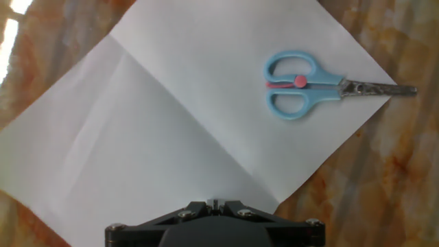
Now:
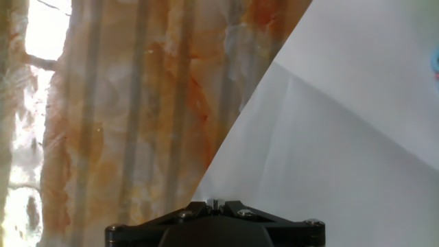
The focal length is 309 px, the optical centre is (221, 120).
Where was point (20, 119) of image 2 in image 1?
out of view
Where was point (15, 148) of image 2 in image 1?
out of view
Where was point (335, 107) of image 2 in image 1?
[162, 93]
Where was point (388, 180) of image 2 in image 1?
[201, 175]
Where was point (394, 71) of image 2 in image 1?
[226, 69]
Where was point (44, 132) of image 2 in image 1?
out of view
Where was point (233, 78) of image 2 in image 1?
[67, 43]
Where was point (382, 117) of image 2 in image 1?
[206, 112]
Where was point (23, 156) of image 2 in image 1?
out of view
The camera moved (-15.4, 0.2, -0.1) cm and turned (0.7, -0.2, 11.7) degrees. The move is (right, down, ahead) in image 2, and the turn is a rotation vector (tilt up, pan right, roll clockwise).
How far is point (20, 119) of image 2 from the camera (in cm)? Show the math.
Same point in image 1: out of view, so can't triangulate
Estimated depth ≈ 27.1 cm
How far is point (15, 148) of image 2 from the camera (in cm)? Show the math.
Same point in image 1: out of view, so can't triangulate
Estimated depth ≈ 27.2 cm
